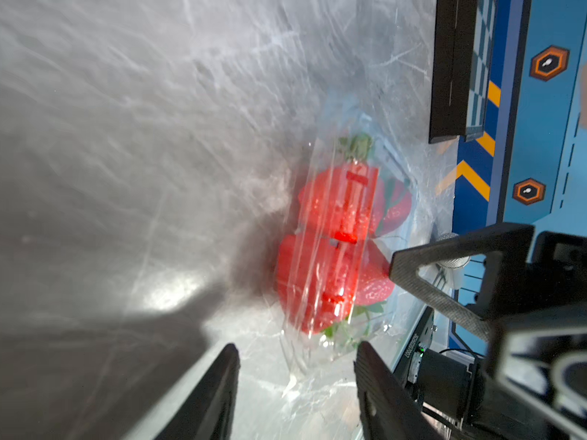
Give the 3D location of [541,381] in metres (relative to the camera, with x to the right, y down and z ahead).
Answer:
(0.068, 0.042, 0.066)

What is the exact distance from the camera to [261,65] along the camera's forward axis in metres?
0.101

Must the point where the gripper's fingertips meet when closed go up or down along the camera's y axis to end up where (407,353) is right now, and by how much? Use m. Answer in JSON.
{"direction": "down", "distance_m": 0.119}

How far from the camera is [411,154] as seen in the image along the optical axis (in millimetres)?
251

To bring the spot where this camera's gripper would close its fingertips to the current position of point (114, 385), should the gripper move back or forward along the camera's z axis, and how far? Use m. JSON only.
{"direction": "back", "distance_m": 0.019}

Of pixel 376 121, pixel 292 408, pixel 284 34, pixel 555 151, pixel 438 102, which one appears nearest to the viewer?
pixel 284 34

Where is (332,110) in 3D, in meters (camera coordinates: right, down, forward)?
(0.022, -0.059, 0.140)

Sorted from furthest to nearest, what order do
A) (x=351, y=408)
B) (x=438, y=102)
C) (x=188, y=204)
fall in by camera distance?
(x=438, y=102) > (x=351, y=408) > (x=188, y=204)

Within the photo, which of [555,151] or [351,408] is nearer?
[351,408]

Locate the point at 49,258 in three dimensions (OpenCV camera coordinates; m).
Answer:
(-0.060, 0.009, 0.063)

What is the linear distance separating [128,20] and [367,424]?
136 mm

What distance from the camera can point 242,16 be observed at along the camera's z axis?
9.2 cm

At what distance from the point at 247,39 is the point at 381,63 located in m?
0.124

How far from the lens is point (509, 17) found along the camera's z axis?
0.391m

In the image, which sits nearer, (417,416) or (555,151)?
(417,416)

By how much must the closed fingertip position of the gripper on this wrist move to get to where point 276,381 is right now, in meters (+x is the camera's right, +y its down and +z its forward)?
(-0.012, 0.032, 0.038)

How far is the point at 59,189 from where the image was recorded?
6.2 cm

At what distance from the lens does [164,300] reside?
8.4 centimetres

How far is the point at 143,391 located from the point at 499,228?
7.20 inches

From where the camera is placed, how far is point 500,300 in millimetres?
138

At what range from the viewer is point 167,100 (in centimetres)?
7.7

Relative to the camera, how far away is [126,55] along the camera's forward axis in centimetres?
6.8

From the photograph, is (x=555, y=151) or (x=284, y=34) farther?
(x=555, y=151)

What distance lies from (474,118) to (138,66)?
36.2cm

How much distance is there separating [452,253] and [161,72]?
0.502 ft

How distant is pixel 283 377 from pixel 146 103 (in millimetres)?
136

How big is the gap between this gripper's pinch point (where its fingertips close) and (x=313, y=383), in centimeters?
8.5
